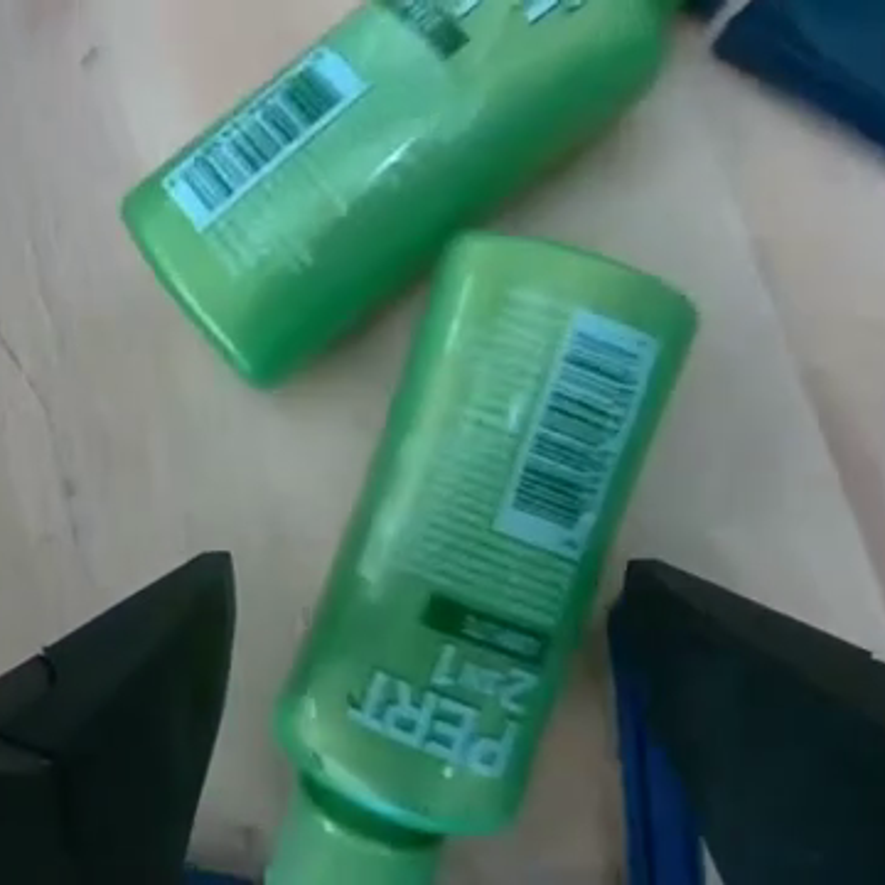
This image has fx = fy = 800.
Scanning the photo from right to left, which object comes up first: the green bottle located at [298, 212] or the green tube located at [556, 333]? The green tube.
To put the green tube located at [556, 333] on the opposite side of the green bottle located at [298, 212] in the camera's view, should it be moved left or right? Left.
